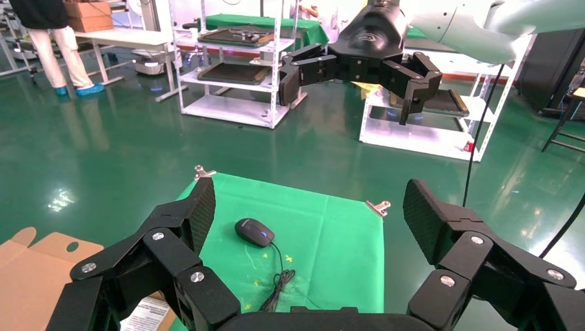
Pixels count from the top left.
[request] How far is the spot at pixel (x=124, y=288) from where the picture was taken (cm)? Answer in a sentence.
[reply] The spot at pixel (x=124, y=288) sits 9.6 cm from the camera.
[request] Need depth of the spot at pixel (x=64, y=318) from the camera. Use cm. Answer in a sentence.
[reply] The distance from the camera to the spot at pixel (x=64, y=318) is 7.4 cm.
[request] What distance is there between the spot at pixel (x=124, y=288) and the spot at pixel (x=64, y=318) (cm)? Answer in a sentence.
[reply] The spot at pixel (x=64, y=318) lies at a distance from the spot at pixel (x=124, y=288) of about 2.3 cm.
